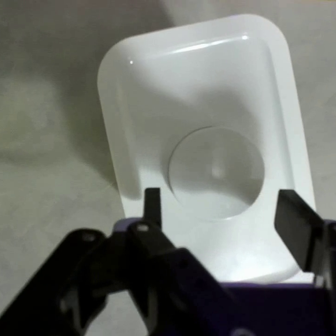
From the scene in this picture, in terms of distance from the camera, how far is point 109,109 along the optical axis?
0.18 meters

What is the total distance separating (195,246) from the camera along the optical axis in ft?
0.64

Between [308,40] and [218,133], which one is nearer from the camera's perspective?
[218,133]

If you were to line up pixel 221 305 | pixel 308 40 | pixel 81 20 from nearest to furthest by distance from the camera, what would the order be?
1. pixel 221 305
2. pixel 81 20
3. pixel 308 40

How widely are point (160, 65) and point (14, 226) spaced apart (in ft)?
0.82

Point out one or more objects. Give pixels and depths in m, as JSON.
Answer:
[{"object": "button", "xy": [216, 174], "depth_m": 0.186}]

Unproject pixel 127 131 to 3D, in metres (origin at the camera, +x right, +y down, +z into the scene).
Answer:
(-0.022, -0.020, 0.187)

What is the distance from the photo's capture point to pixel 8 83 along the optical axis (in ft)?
1.08

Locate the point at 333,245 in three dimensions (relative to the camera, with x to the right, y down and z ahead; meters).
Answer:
(0.053, 0.025, 0.112)

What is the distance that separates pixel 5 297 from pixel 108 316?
4.30 inches

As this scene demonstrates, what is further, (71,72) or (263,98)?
(71,72)

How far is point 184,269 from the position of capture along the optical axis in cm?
9.2

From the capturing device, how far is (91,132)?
1.122ft

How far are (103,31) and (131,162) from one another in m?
0.20

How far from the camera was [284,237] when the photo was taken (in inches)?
6.25

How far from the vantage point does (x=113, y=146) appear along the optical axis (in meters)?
0.19

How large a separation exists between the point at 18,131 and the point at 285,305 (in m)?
0.31

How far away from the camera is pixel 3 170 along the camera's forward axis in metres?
0.34
